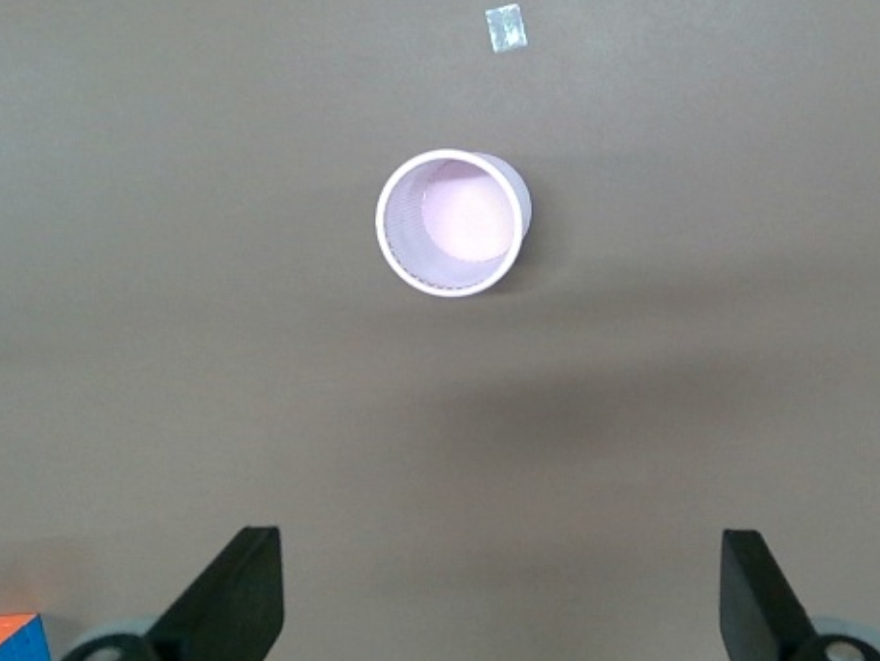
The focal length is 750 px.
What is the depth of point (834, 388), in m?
0.56
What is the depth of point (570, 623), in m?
0.60
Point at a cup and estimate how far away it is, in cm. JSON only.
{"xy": [453, 218], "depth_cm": 54.2}
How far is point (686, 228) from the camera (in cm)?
54.1
